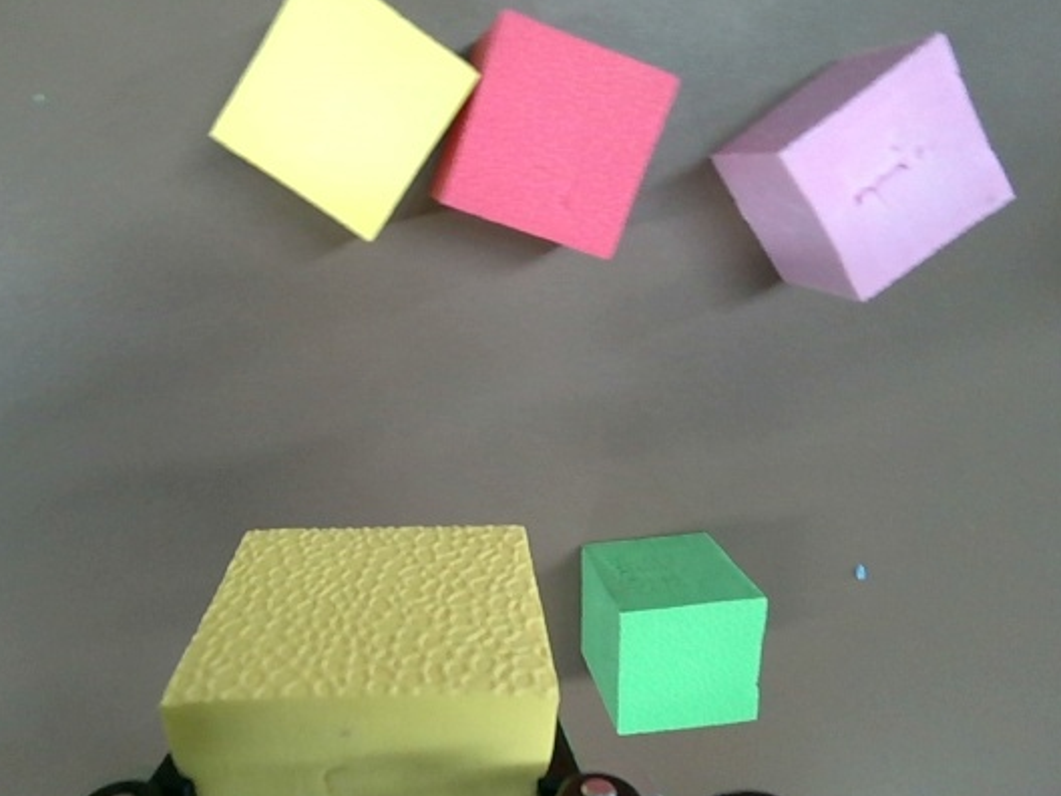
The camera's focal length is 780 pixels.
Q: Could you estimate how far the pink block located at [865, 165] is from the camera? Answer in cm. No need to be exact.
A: 25 centimeters
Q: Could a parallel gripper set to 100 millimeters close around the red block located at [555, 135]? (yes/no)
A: yes
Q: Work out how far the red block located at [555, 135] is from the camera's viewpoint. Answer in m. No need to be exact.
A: 0.25 meters
